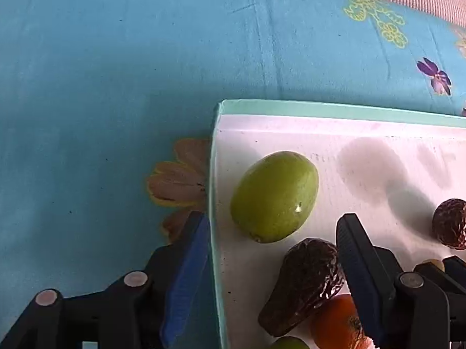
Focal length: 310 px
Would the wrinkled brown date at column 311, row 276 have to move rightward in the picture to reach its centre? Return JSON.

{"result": "no"}

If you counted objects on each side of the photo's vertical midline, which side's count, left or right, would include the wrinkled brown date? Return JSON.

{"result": "right"}

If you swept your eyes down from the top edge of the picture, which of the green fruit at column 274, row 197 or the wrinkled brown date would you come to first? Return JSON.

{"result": "the green fruit"}

